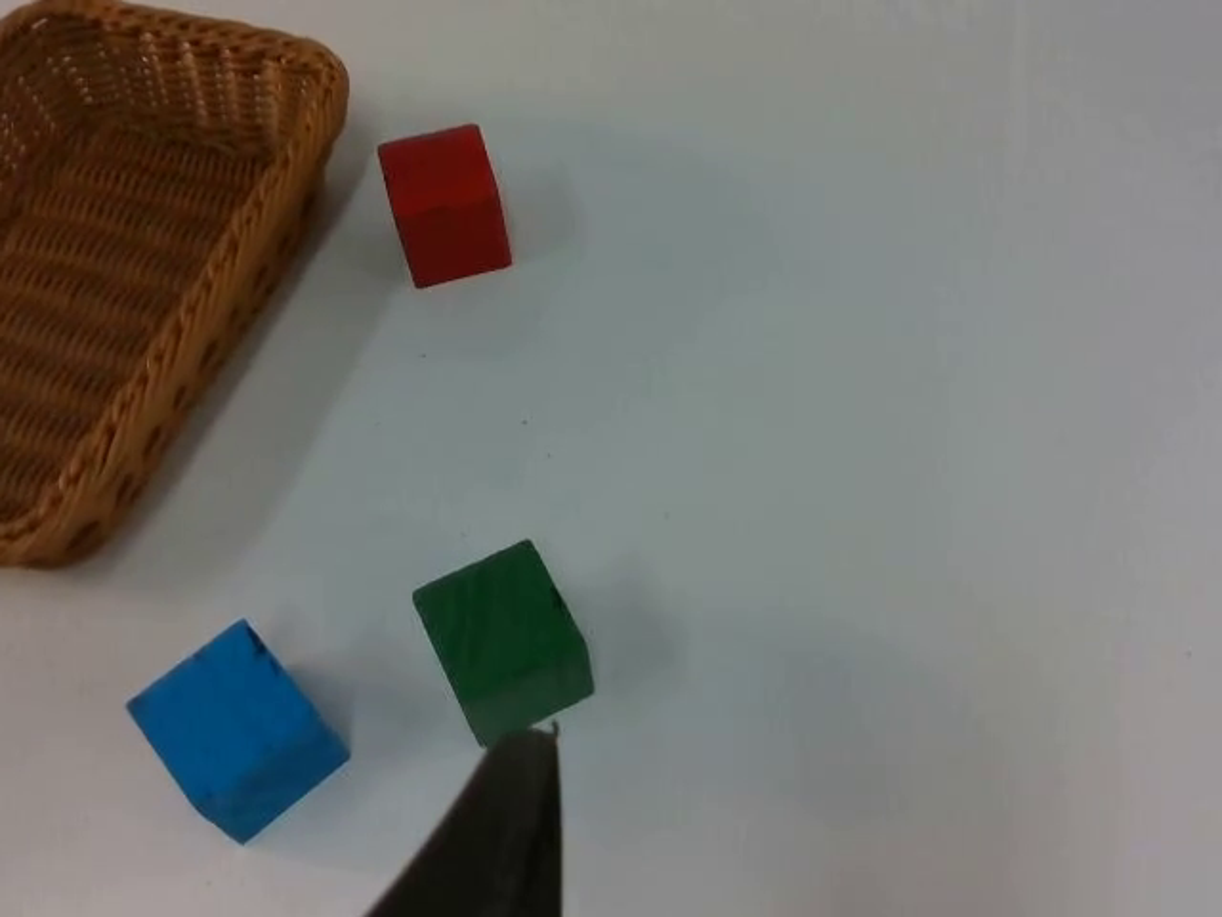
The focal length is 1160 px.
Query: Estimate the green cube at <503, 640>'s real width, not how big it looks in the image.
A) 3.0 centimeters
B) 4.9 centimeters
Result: B
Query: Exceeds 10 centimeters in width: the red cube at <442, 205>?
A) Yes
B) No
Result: B
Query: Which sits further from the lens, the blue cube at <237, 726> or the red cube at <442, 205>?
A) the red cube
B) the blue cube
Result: A
